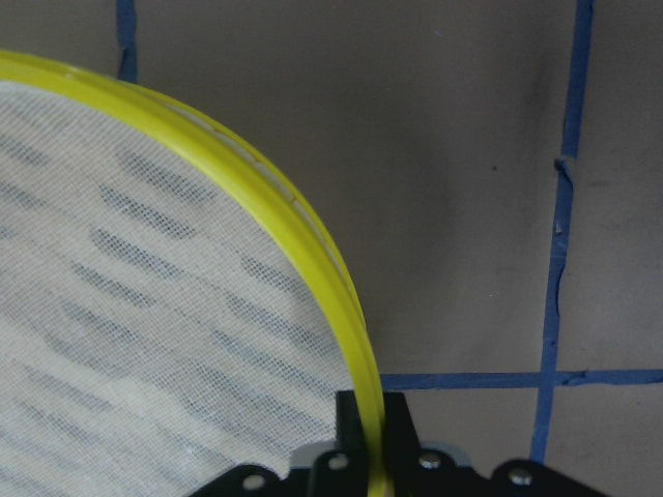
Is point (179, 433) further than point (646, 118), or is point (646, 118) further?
point (646, 118)

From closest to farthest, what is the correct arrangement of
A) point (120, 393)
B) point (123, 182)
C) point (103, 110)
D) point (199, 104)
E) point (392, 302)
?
1. point (103, 110)
2. point (123, 182)
3. point (120, 393)
4. point (199, 104)
5. point (392, 302)

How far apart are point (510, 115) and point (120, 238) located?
0.21m

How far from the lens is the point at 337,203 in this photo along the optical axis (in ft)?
0.87

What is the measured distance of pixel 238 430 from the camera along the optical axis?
0.17m

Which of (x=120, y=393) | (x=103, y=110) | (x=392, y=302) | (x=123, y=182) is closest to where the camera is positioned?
(x=103, y=110)

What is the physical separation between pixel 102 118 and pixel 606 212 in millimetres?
266

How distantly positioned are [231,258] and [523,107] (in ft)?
0.64

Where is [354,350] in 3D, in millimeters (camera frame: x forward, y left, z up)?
(130, -6, -28)

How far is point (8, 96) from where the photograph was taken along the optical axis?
135 mm

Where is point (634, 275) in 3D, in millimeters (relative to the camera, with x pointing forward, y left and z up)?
(287, -180, -16)

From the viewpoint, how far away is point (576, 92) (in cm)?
26.6

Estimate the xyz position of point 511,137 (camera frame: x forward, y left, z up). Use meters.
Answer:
(0.267, -0.098, 0.062)

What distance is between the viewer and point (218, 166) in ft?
0.38

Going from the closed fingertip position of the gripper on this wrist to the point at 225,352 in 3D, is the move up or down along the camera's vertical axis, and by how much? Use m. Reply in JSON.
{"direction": "up", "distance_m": 0.022}

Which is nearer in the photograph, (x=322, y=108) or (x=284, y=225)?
(x=284, y=225)

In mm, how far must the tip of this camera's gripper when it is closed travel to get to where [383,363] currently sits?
125

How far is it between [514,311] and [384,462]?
17.5 centimetres

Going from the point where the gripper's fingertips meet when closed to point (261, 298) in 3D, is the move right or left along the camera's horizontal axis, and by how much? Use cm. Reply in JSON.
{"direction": "left", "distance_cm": 3.5}

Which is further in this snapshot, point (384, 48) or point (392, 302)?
point (392, 302)

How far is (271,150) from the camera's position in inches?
10.17

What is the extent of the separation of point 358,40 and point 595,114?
138 mm

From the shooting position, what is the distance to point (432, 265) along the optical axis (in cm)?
27.6

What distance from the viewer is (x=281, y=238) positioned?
0.398 feet

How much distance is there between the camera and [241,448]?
0.17 m

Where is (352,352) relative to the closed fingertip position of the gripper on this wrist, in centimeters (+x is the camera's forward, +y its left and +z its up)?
(-3.0, 0.7, 3.0)

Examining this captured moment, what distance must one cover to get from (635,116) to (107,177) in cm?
27.5
